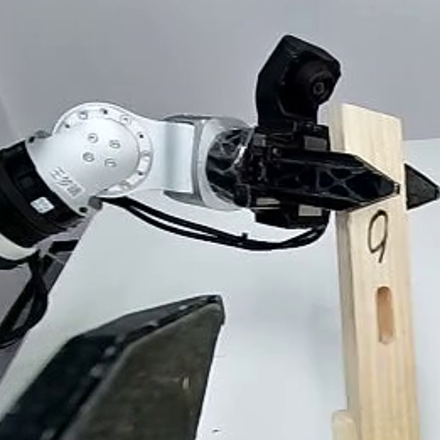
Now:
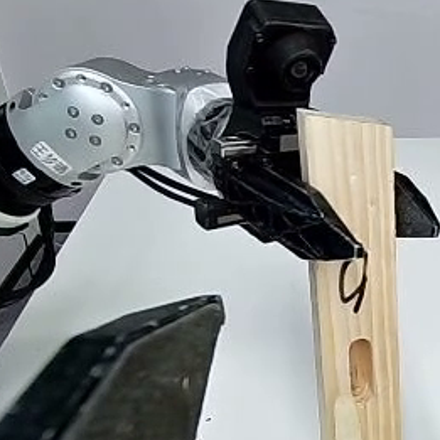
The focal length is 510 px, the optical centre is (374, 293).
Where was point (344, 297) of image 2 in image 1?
moved
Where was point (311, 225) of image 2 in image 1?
moved
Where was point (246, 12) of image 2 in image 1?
moved
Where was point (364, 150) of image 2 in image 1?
moved
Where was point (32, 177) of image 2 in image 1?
moved
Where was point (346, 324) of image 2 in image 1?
moved
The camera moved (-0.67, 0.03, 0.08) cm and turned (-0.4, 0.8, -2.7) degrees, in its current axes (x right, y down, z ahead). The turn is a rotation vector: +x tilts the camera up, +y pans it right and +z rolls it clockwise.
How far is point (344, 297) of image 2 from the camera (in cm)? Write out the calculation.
Same point in image 1: it moved, so can't triangulate
Depth ~ 22.0 cm
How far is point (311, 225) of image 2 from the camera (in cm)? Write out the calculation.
Same point in image 1: it moved, so can't triangulate
Depth ~ 20.1 cm
